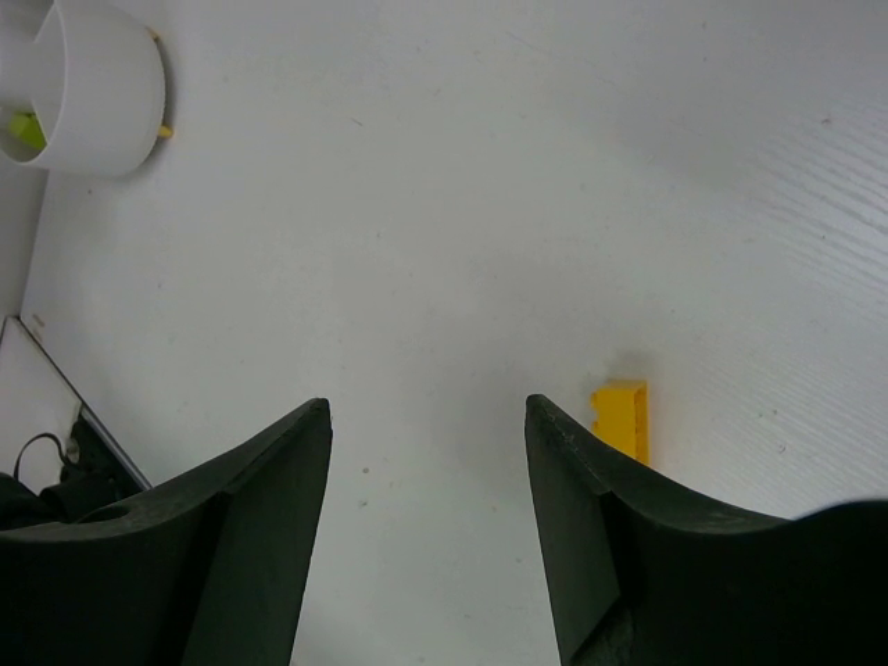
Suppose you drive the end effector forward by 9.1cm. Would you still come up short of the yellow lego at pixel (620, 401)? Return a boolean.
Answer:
false
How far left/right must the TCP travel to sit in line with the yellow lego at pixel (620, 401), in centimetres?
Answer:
right: 9cm
